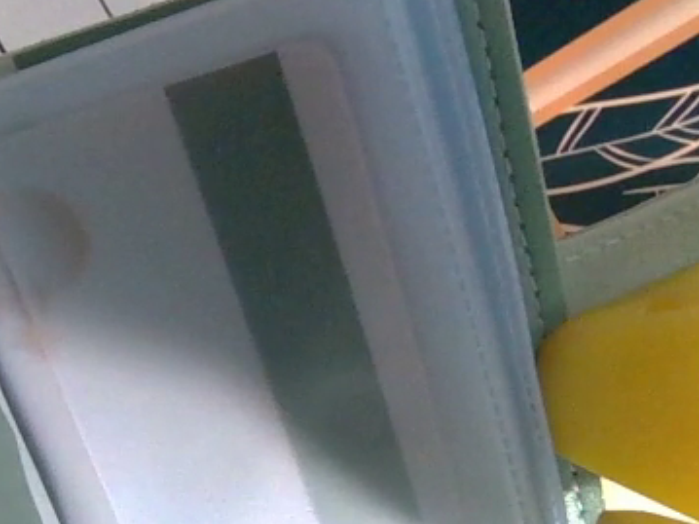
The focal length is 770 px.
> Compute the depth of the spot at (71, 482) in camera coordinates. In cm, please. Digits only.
8.2
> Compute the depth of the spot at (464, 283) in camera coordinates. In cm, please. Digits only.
8.0
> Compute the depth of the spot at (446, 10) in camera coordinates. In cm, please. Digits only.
7.8
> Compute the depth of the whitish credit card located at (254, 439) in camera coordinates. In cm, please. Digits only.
8.2
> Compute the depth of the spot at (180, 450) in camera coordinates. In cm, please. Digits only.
8.2
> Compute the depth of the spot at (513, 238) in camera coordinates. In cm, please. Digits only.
9.0
